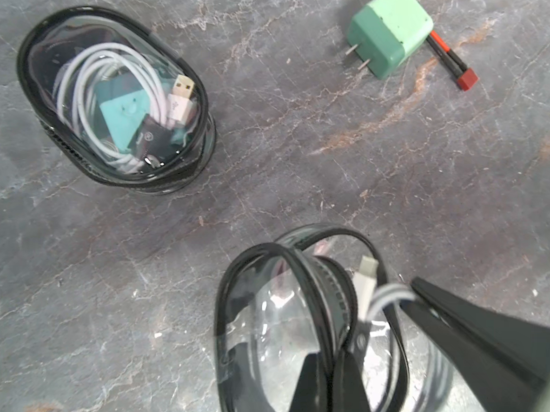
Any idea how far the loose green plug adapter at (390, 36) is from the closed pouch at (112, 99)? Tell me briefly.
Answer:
Looks like 17.5 cm.
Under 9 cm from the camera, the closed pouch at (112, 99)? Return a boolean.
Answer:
False
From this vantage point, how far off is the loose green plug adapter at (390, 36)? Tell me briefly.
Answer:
Approximately 19.5 cm.
